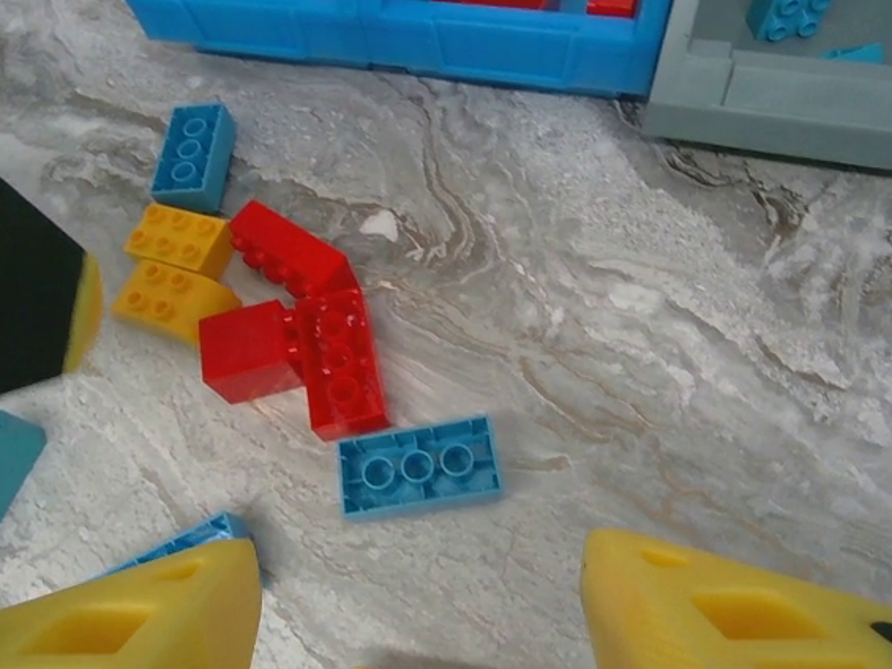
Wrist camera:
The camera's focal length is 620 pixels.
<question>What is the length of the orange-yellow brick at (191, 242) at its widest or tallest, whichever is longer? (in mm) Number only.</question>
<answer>52</answer>
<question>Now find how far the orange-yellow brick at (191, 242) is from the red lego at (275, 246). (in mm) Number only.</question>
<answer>54</answer>
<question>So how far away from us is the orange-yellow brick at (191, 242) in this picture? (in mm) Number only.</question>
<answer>315</answer>
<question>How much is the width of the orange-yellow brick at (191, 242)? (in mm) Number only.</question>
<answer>30</answer>
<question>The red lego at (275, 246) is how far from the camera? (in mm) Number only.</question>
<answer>292</answer>
